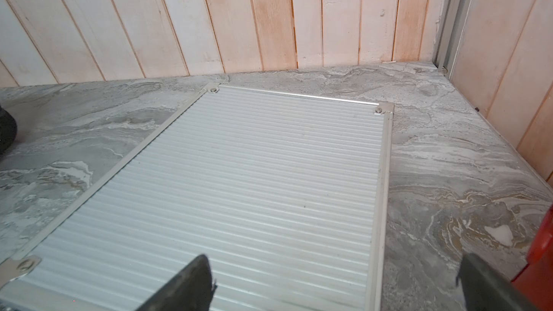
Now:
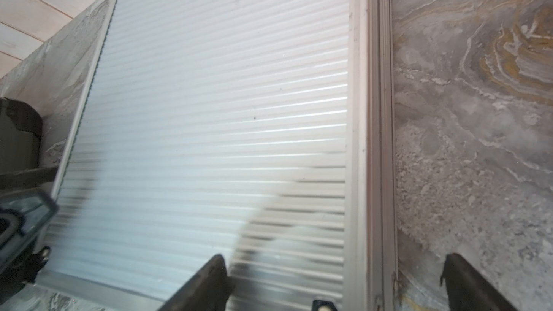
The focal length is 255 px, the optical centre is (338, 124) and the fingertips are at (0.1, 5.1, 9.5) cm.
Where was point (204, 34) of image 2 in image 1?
[274, 142]
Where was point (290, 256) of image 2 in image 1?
[306, 307]
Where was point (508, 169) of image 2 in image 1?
out of view
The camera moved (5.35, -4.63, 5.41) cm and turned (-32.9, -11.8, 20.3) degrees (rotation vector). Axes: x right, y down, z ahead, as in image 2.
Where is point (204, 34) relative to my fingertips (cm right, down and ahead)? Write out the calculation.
In image 1: (274, 142)
Lens distortion: small
With the camera's turn undone = (274, 142) rotated by (32.9, 11.8, -20.3) degrees = (307, 3)
Parallax in x = 307 - 204 = 103 px
Pixels from centre = 307 - 338 = -31 px
Depth = (focal length × move right - pixels from centre × move ahead) / parallax = (255 × 5.35 - (-31) × 5.41) / 103 = (1364.25 - (-167.71)) / 103 = 1531.96 / 103 = 14.9 cm
Right of the camera ≈ -7.8 cm
Down from the camera ≈ -4.9 cm
Offset = (right, down, depth) - fingertips = (-7.8, -4.9, 14.9) - (0.1, 5.1, 9.5) = (-7.9, -10.0, 5.4) cm
If I closed now, would that point be between the fingertips? no
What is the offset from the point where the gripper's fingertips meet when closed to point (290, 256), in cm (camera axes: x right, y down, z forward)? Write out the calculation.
In image 1: (306, 307)
Lens distortion: small
With the camera's turn undone = (306, 307) rotated by (32.9, 11.8, -20.3) degrees = (391, 131)
Parallax in y = 131 - 256 = -125 px
Pixels from centre = 131 - 124 = 7 px
Depth = (focal length × move down - pixels from centre × move ahead) / parallax = (255 × (-4.63) - 7 × 5.41) / (-125) = (-1180.65 - 37.87) / (-125) = -1218.52 / (-125) = 9.7 cm
Right of the camera ≈ -1.8 cm
Down from the camera ≈ 4.7 cm
Offset = (right, down, depth) - fingertips = (-1.8, 4.7, 9.7) - (0.1, 5.1, 9.5) = (-1.9, -0.4, 0.2) cm
If I closed now, would that point be between the fingertips? yes
